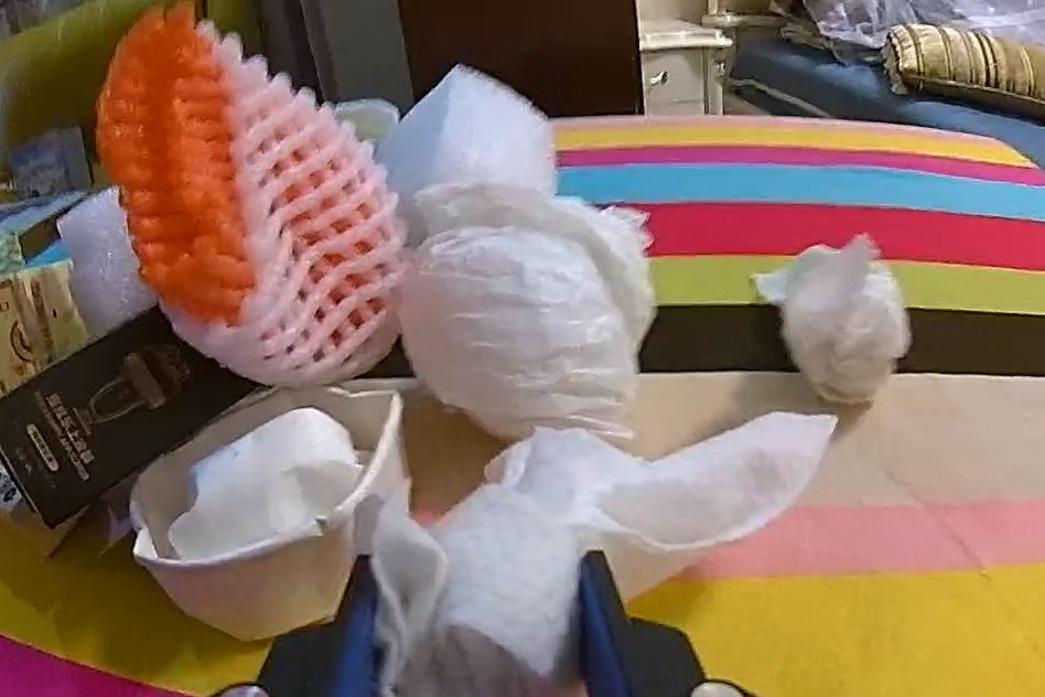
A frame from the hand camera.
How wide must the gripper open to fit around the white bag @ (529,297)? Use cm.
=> roughly 6.9 cm
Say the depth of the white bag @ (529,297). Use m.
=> roughly 0.174 m
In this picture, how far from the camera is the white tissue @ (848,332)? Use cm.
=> roughly 17.5 cm
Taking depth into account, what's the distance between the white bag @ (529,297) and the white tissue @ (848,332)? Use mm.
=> roughly 93 mm
